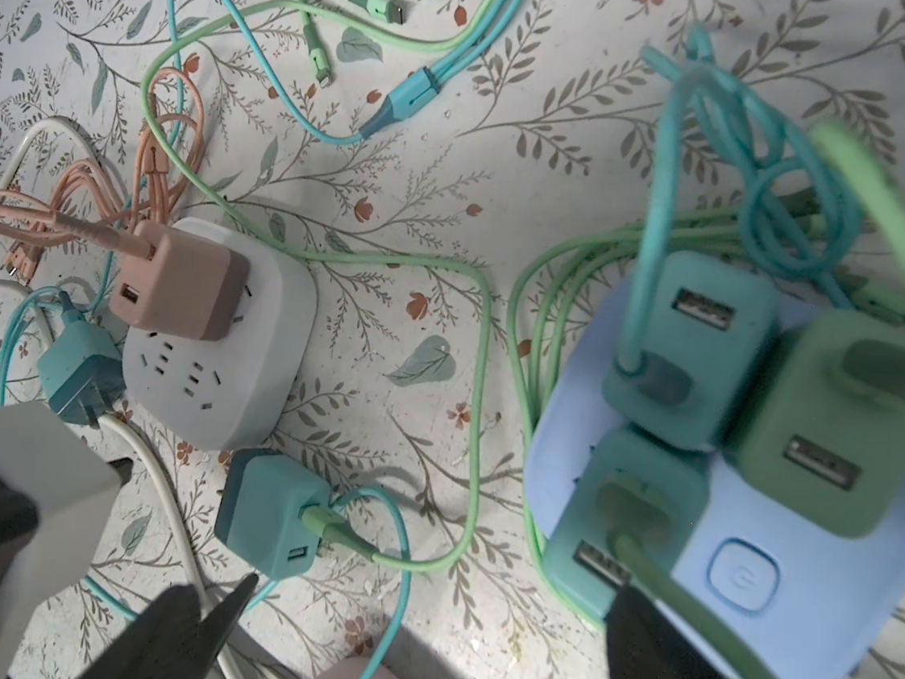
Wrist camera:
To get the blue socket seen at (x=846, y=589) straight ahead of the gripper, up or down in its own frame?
Down.
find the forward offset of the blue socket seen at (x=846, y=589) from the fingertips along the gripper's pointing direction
About 0.031 m.
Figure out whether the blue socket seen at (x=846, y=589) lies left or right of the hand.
Right.
